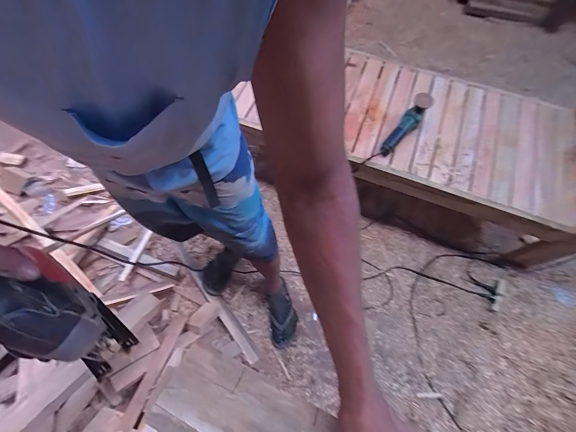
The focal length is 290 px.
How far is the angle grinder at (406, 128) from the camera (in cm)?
107.6
